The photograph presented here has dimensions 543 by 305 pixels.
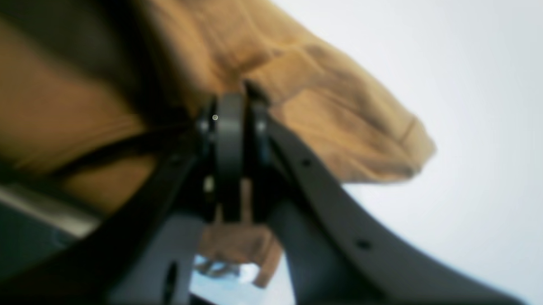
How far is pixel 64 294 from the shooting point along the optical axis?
0.139 feet

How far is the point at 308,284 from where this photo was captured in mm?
75

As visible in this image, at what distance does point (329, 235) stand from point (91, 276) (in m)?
0.042

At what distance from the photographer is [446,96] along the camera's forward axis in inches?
11.51

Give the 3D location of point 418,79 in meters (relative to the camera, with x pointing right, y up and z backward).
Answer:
(0.124, 0.063, -0.272)

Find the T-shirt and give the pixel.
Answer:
[339,102]

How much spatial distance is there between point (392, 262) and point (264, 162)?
4.6cm

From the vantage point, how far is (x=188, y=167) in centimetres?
8.1

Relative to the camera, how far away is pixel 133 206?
0.215 ft

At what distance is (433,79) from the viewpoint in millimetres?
283

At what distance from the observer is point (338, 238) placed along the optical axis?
60mm

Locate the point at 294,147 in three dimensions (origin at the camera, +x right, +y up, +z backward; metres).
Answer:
(0.006, 0.002, -0.091)

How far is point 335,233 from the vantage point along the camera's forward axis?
0.061 m
